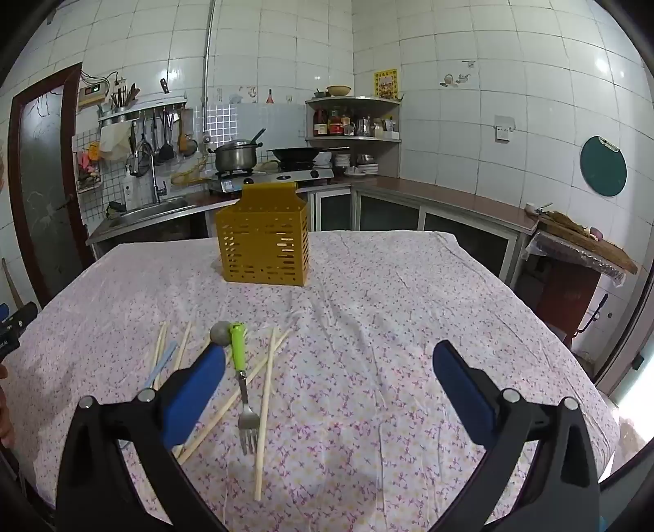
Am I right that the pale blue utensil seen at x=162, y=362 is closer to the camera than the point at x=164, y=103, or not? True or false?
True.

What's the camera's distance to the table seen at x=408, y=311?
14.3 inches from the camera.

is the metal spoon bowl seen at x=220, y=332 more distant from the lens than the corner shelf seen at x=353, y=118
True or false?
False.

Need depth of the green handle seen at x=238, y=349 from the camera.
10.8 inches, roughly.

depth of the yellow slotted utensil holder seen at x=264, y=250
The camera is 16.3 inches from the yellow slotted utensil holder seen at x=264, y=250.

Is the point at x=150, y=141 nearer the camera than the point at x=487, y=180 is? True or false?
True.

Find the depth of the point at x=370, y=467.
6.4 inches or so.

